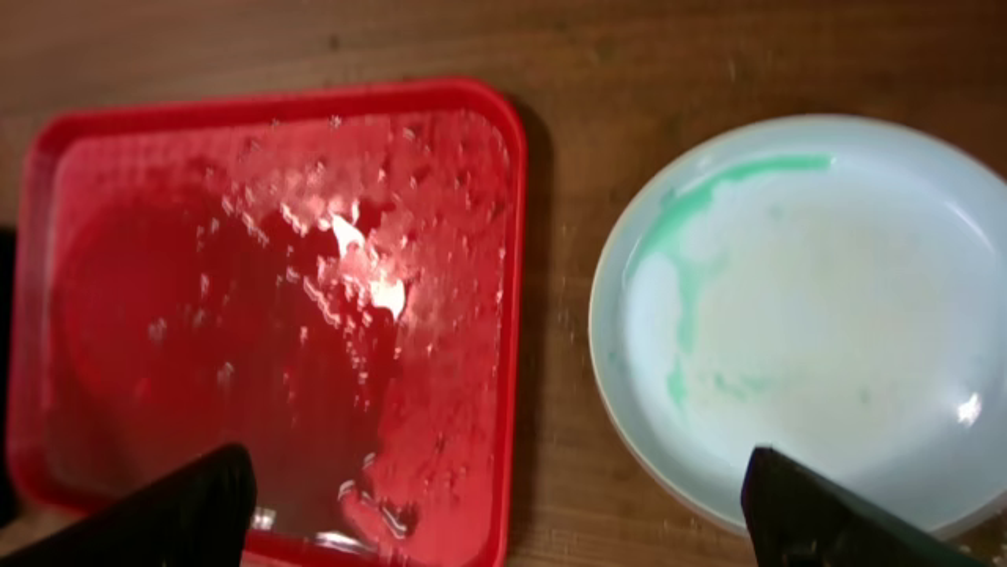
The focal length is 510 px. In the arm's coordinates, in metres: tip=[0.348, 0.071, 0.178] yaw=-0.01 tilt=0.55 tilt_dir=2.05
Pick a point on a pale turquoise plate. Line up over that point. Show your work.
Pale turquoise plate: pixel (818, 315)
Going straight down, the gripper lands at: (591, 368)
Error right in the picture ≈ 0.104 m
Error up in the picture ≈ 0.028 m
Picture right, in the arm's axes = (cos(yaw), sin(yaw)) = (cos(-0.01), sin(-0.01)) = (1.000, -0.010)
Picture up, in the arm's axes = (-sin(yaw), cos(yaw)) = (0.010, 1.000)
Move = error right × picture right + error up × picture up = 0.104 × (1.000, -0.010) + 0.028 × (0.010, 1.000) = (0.104, 0.027) m
Goal = tip + move = (0.348, 0.071) + (0.104, 0.027) = (0.452, 0.098) m
Length of the move = √(0.104² + 0.027²) = 0.107 m
Lined up before the move (within 0.02 m)? 0.107 ≥ 0.02, so no
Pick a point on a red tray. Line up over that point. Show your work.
Red tray: pixel (269, 300)
Going straight down, the gripper lands at: (591, 368)
Error right in the picture ≈ -0.212 m
Error up in the picture ≈ 0.033 m
Picture right, in the arm's axes = (cos(yaw), sin(yaw)) = (cos(-0.01), sin(-0.01)) = (1.000, -0.010)
Picture up, in the arm's axes = (-sin(yaw), cos(yaw)) = (0.010, 1.000)
Move = error right × picture right + error up × picture up = -0.212 × (1.000, -0.010) + 0.033 × (0.010, 1.000) = (-0.212, 0.035) m
Goal = tip + move = (0.348, 0.071) + (-0.212, 0.035) = (0.136, 0.106) m
Length of the move = √((-0.212)² + 0.035²) = 0.215 m
Lined up before the move (within 0.02 m)? 0.215 ≥ 0.02, so no
